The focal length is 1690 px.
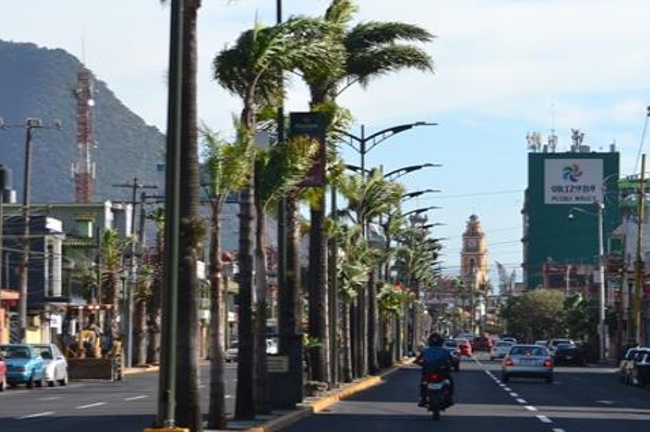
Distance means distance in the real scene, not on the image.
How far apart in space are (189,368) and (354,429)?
694 cm

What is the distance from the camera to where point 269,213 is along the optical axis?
33.4 meters

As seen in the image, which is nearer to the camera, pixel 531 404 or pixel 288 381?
pixel 288 381

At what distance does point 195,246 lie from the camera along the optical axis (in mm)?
23527

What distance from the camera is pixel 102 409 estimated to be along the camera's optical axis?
3758cm

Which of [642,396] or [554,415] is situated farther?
[642,396]

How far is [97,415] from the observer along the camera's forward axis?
34.9 m

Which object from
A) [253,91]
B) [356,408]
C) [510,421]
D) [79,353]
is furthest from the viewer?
[79,353]

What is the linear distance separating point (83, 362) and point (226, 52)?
140 feet

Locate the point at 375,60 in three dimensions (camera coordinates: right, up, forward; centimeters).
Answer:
(137, 419, 4536)

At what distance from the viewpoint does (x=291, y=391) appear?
34.5 meters

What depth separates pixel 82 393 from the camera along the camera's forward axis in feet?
166

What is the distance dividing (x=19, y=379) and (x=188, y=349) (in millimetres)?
36055

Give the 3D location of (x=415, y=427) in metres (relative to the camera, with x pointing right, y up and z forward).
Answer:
(1.65, -3.85, 30.78)

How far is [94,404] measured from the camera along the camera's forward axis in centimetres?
4089

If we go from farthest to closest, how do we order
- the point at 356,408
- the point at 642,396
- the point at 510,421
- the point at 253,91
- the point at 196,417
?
the point at 642,396 > the point at 356,408 > the point at 510,421 > the point at 253,91 > the point at 196,417

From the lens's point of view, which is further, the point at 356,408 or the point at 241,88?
the point at 356,408

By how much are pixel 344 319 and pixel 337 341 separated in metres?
2.68

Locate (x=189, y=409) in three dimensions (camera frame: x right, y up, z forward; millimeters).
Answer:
(-1874, -2685, 23551)

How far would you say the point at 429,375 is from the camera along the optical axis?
110 feet

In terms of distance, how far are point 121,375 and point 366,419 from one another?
118 ft

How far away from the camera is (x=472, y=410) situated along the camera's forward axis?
124ft

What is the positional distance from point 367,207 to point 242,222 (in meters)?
38.8
